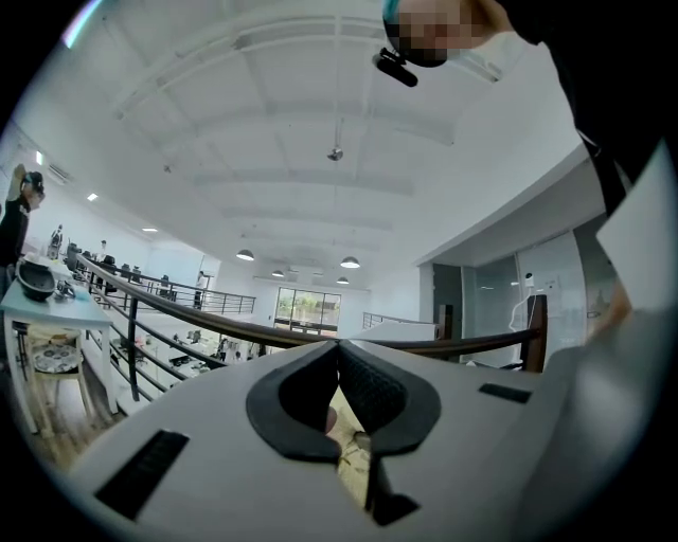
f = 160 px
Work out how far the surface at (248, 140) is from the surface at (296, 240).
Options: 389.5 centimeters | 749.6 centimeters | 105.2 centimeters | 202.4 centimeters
389.5 centimeters
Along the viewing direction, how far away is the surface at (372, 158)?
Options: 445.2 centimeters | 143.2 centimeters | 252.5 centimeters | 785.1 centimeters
252.5 centimeters
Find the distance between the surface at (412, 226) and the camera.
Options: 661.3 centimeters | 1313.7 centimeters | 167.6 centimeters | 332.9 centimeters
332.9 centimeters
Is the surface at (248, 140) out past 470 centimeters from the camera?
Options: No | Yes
No
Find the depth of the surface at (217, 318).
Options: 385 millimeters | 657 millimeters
657 millimeters
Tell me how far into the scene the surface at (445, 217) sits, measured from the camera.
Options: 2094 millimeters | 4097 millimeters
2094 millimeters
